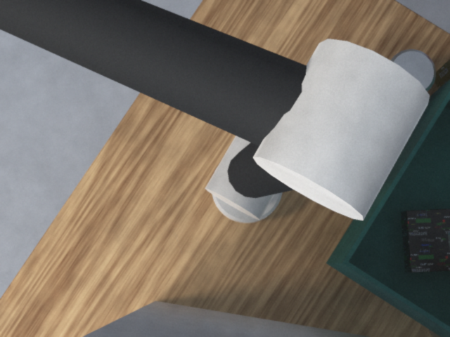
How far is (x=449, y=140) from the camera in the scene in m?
1.162

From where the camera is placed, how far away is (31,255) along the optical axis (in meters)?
1.152

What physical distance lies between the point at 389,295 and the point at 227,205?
10.54 inches

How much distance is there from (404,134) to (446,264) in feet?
2.231

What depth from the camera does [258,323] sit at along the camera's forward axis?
103.1 cm

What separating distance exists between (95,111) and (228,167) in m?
0.912

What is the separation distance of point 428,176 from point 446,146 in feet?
0.174

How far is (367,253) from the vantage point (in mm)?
1143

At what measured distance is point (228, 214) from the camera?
1.122 meters

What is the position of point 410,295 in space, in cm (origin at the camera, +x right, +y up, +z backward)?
(27.0, -18.5, -113.5)

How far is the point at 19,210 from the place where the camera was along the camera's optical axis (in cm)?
177.6

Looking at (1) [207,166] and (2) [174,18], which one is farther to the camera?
(1) [207,166]

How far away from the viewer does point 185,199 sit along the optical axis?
1160 millimetres

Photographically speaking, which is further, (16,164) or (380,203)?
(16,164)

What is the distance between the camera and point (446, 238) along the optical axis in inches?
43.62

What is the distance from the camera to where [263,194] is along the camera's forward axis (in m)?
0.835

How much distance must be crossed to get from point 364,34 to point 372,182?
30.04 inches

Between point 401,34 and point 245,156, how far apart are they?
0.531 m

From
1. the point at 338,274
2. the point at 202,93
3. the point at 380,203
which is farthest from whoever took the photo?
the point at 338,274

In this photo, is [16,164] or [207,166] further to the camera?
[16,164]

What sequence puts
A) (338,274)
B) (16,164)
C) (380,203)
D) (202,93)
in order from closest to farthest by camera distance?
(202,93) → (380,203) → (338,274) → (16,164)

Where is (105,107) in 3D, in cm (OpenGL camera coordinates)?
(-27.6, 14.1, -180.3)

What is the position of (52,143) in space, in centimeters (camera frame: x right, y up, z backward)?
(-39.8, 5.8, -179.4)
